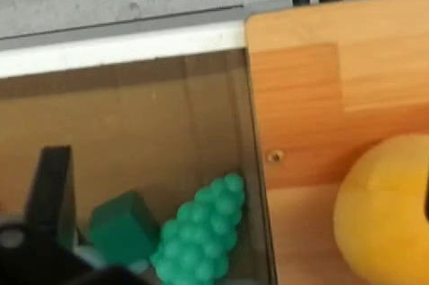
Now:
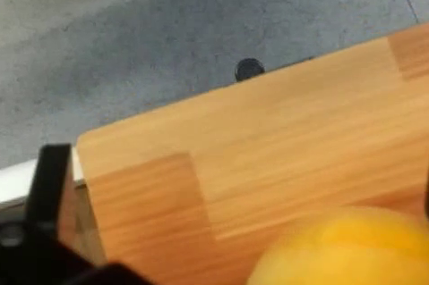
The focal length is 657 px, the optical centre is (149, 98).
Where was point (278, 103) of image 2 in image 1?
[417, 15]
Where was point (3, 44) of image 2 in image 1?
out of view
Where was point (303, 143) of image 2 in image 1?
out of view
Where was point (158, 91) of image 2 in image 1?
out of view
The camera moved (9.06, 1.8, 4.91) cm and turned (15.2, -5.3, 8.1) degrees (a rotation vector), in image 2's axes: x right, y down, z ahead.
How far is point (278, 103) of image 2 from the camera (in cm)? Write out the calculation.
In image 1: (417, 15)
Lens distortion: small
With the camera's turn undone = (417, 15) rotated by (-15.2, 5.3, -8.1) degrees = (486, 147)
Shift in x = 486 − 278 = 208 px
Pixels from centre = 486 − 149 = 337 px
Depth = (focal length × move right − pixels from centre × move ahead) ÷ shift = (657 × 9.06 − 337 × 4.91) ÷ 208 = (5952.42 − 1654.67) ÷ 208 = 4297.75 ÷ 208 = 20.7 cm
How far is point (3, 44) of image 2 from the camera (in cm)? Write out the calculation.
In image 1: out of view, so can't triangulate
Depth by eye ≈ 83.8 cm
